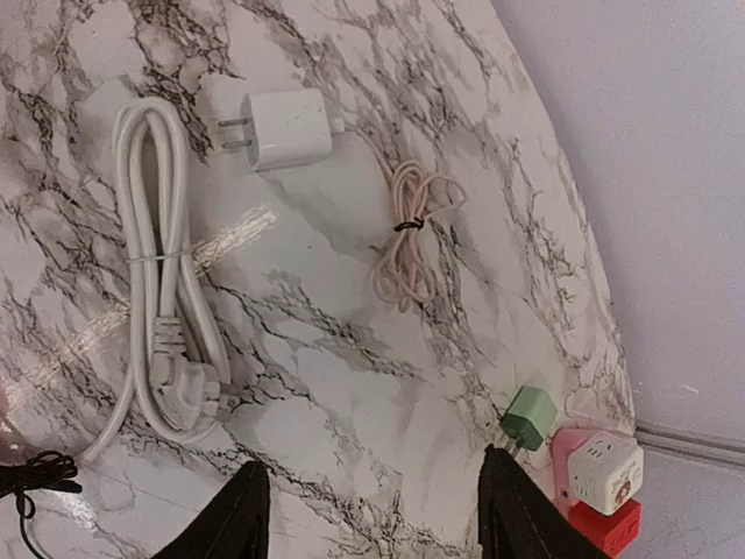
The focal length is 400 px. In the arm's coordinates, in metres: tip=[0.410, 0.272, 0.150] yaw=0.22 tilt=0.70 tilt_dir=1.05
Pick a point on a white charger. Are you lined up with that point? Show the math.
White charger: pixel (285, 122)
Going straight down, the gripper lands at: (242, 379)
Error right in the picture ≈ 0.014 m
Error up in the picture ≈ 0.137 m
Picture right, in the arm's axes = (cos(yaw), sin(yaw)) = (cos(0.22), sin(0.22)) = (0.976, 0.218)
Picture up, in the arm's axes = (-sin(yaw), cos(yaw)) = (-0.218, 0.976)
Move = error right × picture right + error up × picture up = 0.014 × (0.976, 0.218) + 0.137 × (-0.218, 0.976) = (-0.016, 0.137) m
Goal = tip + move = (0.410, 0.272) + (-0.016, 0.137) = (0.394, 0.409) m
Length of the move = √((-0.016)² + 0.137²) = 0.138 m
Lined up (within 0.02 m)? 0.138 ≥ 0.02, so no
